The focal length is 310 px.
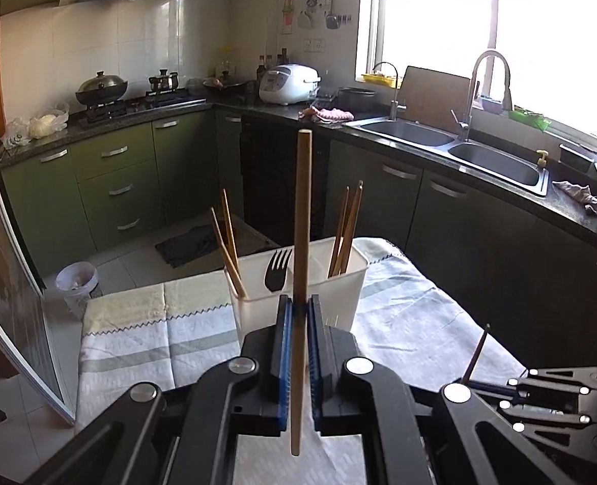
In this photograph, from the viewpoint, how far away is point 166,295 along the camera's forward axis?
0.488m

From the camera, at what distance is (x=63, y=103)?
1394 millimetres

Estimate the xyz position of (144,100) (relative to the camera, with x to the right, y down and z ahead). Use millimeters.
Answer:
(-951, -866, 1615)

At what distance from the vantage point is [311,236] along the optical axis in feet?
4.874

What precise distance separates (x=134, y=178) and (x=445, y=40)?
181.0cm

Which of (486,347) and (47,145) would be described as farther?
(47,145)

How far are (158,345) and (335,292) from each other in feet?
0.892

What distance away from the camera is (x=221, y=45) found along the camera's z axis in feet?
6.583

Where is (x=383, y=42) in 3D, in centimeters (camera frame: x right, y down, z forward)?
(48.3, -112.1, 145.9)

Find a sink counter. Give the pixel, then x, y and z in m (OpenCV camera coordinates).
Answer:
(479, 150), at (0.755, -0.376, 1.110)

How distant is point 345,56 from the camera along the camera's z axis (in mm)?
1552

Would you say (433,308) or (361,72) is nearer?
(433,308)

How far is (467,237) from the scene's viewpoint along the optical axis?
35.58 inches

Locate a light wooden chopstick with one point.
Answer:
[302,211]

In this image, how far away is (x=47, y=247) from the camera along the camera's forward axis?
1.299 m

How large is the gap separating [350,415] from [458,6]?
5.756 feet

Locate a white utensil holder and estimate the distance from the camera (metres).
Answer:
(351,287), 0.329 metres

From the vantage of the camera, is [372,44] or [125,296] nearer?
[125,296]

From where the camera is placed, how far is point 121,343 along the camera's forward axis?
15.59 inches

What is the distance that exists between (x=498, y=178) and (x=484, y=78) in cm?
73.6

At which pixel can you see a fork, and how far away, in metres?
[277,269], 0.347 metres
